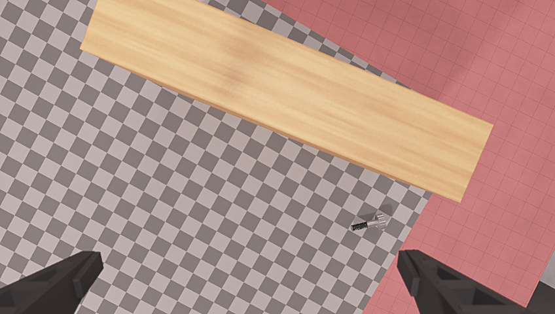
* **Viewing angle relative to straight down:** 4 degrees
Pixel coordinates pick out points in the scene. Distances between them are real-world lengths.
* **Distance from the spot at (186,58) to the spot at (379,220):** 0.226 m
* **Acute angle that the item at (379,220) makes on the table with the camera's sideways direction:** 13 degrees
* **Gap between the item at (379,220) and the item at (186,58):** 0.037 m
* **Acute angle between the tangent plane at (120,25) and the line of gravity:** 90 degrees
